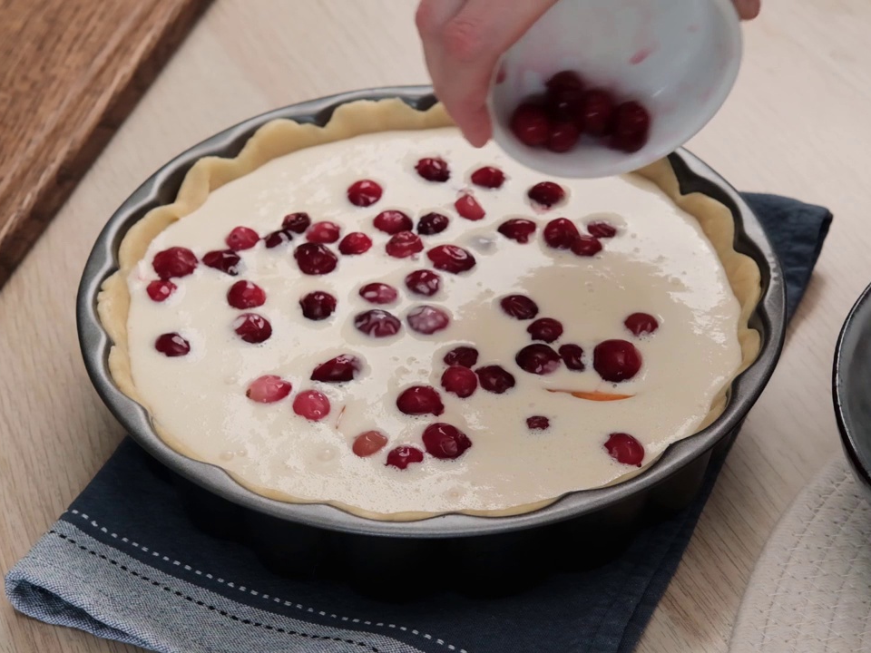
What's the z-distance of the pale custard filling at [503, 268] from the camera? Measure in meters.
0.726 m
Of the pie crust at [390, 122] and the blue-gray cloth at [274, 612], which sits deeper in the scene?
The pie crust
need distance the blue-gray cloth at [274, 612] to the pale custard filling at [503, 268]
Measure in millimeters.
176 mm
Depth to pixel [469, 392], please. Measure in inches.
26.5 in
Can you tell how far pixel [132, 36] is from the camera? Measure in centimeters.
84.9 cm
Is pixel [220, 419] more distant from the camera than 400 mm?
Yes
